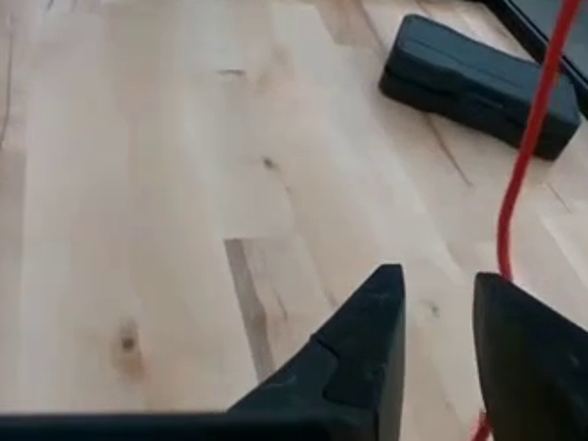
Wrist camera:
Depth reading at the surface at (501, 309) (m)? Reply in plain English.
Its depth is about 0.084 m.
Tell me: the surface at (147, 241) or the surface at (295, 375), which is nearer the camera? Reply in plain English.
That's the surface at (295, 375).
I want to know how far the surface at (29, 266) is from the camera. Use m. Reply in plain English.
About 0.278 m.
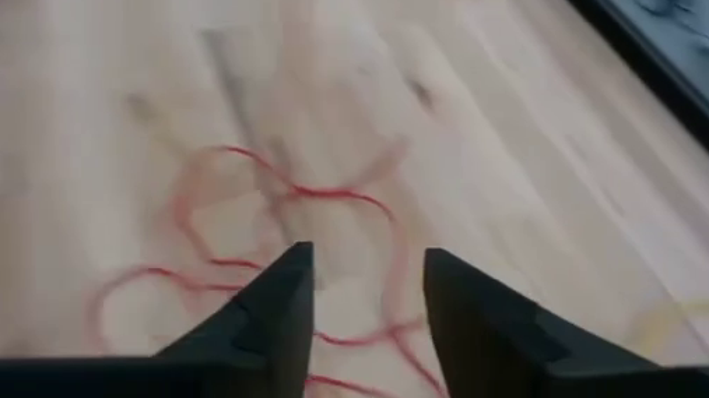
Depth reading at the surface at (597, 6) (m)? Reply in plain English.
Its depth is about 0.429 m.
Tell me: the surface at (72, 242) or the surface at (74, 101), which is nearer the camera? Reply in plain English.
That's the surface at (72, 242).
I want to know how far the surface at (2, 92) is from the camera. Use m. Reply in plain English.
About 0.238 m.
